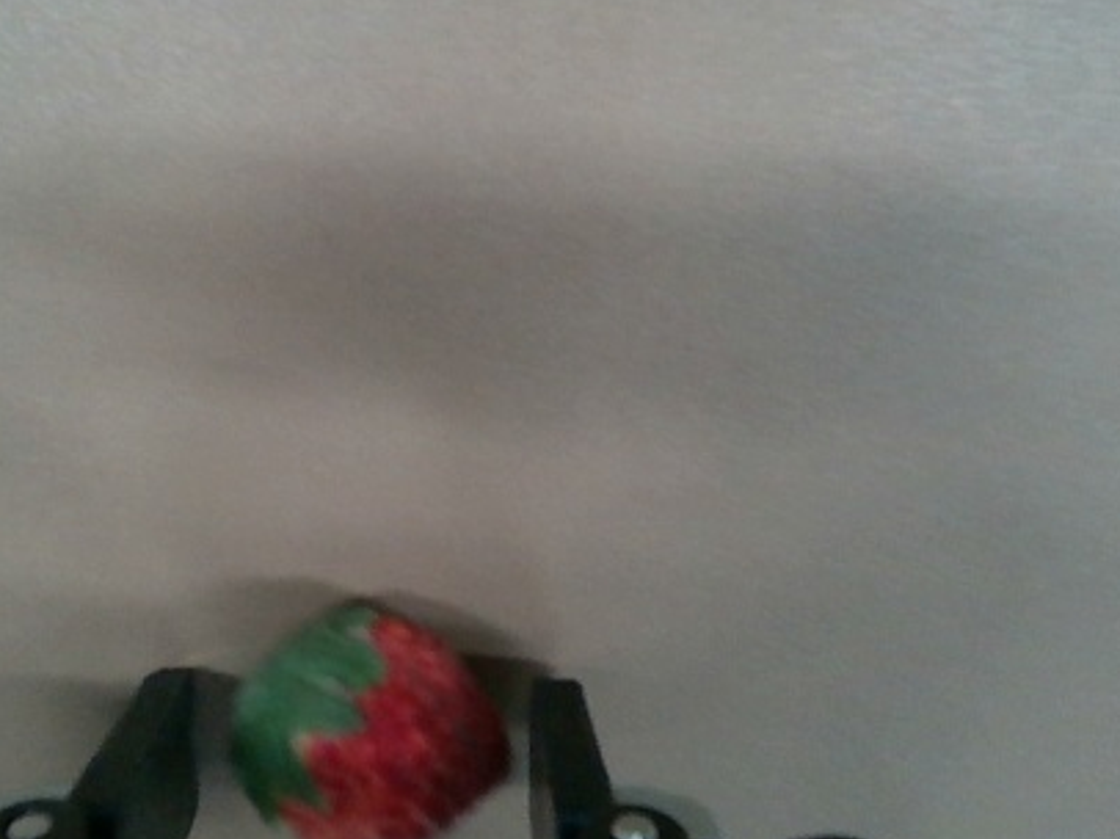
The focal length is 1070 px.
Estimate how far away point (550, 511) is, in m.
0.151
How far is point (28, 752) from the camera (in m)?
0.155
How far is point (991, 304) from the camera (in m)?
0.147
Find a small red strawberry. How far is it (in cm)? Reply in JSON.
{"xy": [368, 741], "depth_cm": 12.8}
